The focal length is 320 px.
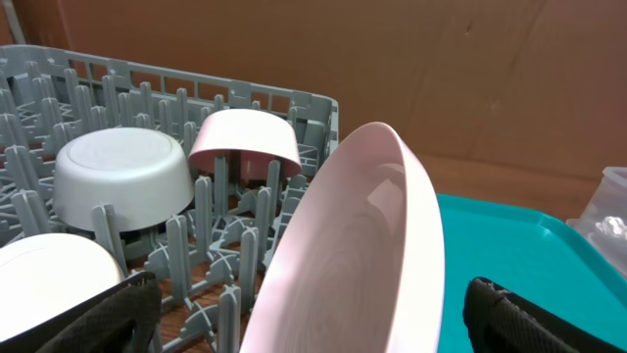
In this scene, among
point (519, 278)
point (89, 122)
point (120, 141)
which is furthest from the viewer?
point (89, 122)

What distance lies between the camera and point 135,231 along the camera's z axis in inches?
11.43

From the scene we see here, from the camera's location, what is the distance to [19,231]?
0.289 metres

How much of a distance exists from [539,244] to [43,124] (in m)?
0.693

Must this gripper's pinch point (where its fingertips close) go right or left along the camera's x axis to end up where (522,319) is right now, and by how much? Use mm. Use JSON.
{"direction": "right", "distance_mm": 48}

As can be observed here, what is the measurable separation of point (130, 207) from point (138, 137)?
0.077 m

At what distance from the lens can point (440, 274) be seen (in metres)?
0.082

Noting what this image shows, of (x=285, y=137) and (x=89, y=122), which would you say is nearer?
(x=285, y=137)

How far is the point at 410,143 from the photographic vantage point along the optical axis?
0.622 m

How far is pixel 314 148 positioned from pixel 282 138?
19.7cm

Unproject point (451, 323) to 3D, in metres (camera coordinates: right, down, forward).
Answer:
(0.125, 0.133, 0.290)

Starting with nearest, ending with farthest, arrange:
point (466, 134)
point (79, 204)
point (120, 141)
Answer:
1. point (79, 204)
2. point (120, 141)
3. point (466, 134)

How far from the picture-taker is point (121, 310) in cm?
7.6

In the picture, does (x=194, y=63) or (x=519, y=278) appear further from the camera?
(x=194, y=63)

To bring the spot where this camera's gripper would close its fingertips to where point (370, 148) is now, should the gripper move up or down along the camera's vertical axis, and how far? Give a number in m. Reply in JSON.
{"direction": "up", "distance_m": 0.048}

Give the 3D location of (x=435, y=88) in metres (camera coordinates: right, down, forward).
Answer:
(0.215, -0.157, 0.563)

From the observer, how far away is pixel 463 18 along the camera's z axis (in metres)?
0.502

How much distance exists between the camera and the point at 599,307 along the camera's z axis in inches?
13.22

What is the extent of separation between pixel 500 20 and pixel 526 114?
183 mm

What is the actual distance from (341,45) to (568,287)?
456 mm

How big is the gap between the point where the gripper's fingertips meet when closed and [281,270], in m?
0.124

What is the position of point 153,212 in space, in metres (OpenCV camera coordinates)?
(-0.135, 0.029, 0.265)

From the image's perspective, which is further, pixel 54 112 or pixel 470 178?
pixel 470 178

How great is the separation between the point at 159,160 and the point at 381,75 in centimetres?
41.1

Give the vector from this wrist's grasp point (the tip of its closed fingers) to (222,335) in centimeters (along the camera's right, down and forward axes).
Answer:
(-5.2, 5.7, 8.7)

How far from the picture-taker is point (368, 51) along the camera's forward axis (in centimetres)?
53.4

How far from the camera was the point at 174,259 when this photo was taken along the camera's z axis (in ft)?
0.750
